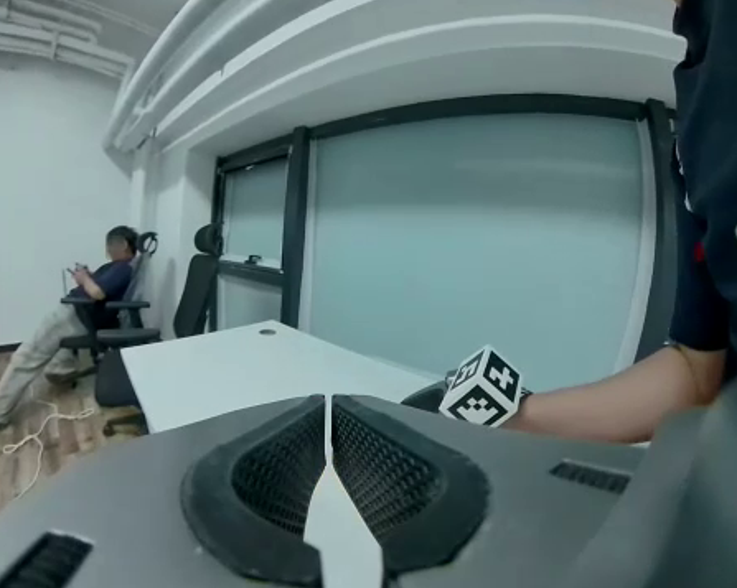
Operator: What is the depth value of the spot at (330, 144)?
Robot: 123.9 centimeters or so.
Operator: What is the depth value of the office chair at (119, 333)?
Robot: 65.7 centimeters or so.
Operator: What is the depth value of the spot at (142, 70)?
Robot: 65.7 centimeters or so.
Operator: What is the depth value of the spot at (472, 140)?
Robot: 94.1 centimeters or so.
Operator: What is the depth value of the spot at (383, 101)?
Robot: 94.7 centimeters or so.
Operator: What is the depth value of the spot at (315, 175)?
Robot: 130.8 centimeters or so.
